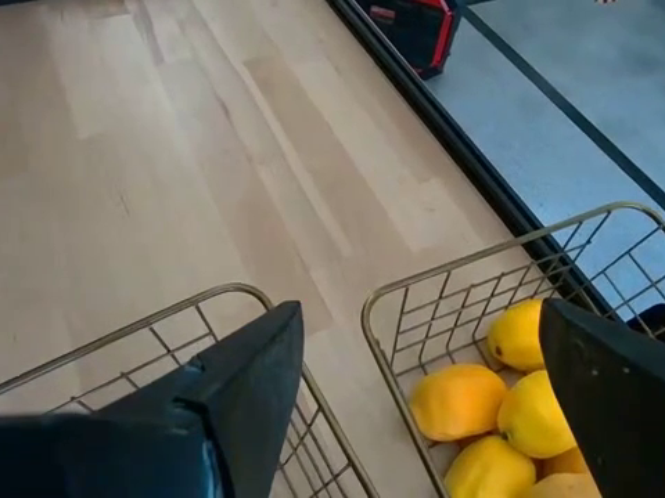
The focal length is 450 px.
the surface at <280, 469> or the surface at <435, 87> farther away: surface at <435, 87>
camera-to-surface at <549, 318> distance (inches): 4
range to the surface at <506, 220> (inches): 17
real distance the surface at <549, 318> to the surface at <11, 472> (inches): 4
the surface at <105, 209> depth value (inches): 17
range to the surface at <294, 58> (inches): 22
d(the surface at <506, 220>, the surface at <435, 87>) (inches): 61
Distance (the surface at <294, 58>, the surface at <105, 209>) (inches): 11
